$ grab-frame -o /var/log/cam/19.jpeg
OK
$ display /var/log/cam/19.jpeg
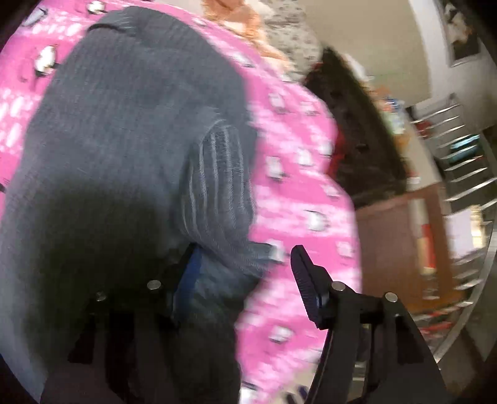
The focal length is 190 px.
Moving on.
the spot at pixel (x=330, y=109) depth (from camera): 84 centimeters.
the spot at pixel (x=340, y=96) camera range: 80 centimeters.
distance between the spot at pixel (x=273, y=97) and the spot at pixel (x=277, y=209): 21 centimeters.
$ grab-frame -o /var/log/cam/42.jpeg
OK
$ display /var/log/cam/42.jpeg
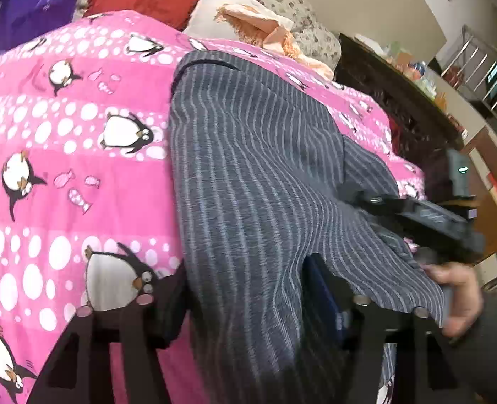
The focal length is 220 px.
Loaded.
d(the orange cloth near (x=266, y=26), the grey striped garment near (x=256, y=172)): 68 centimeters.
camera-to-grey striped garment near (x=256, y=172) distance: 14 centimeters.
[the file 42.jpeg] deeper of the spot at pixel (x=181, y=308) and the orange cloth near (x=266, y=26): The orange cloth near (x=266, y=26).
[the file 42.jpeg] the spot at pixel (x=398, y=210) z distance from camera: 15 centimeters.
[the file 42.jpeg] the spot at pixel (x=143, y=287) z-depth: 12 centimeters.
